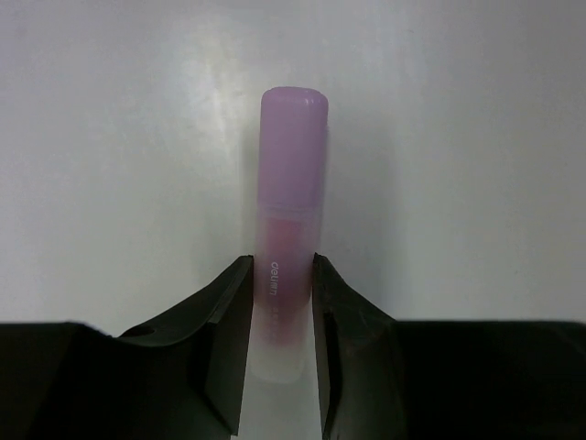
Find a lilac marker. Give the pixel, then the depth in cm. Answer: x=291, y=165, 12.3 cm
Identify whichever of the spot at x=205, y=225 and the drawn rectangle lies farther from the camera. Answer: drawn rectangle not found
